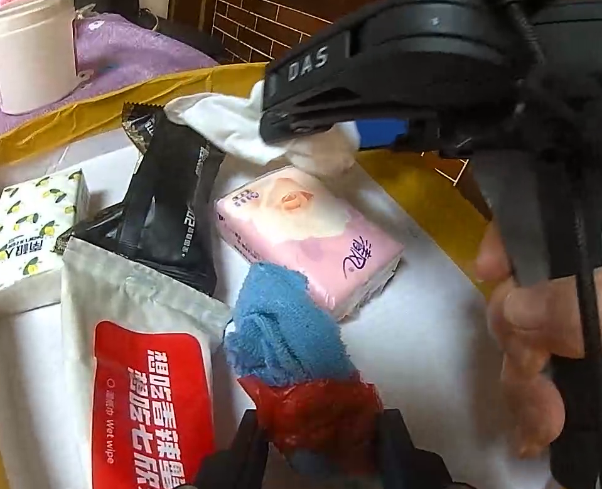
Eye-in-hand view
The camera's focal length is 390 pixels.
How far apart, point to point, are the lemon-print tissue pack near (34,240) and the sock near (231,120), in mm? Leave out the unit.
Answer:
117
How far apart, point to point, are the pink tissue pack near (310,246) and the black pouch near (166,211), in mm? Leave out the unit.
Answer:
64
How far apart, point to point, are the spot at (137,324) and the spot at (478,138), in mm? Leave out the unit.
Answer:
121
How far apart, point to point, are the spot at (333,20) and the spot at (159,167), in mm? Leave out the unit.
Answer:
794
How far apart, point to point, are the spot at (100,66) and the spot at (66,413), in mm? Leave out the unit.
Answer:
356
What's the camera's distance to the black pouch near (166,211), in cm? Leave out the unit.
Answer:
15.9
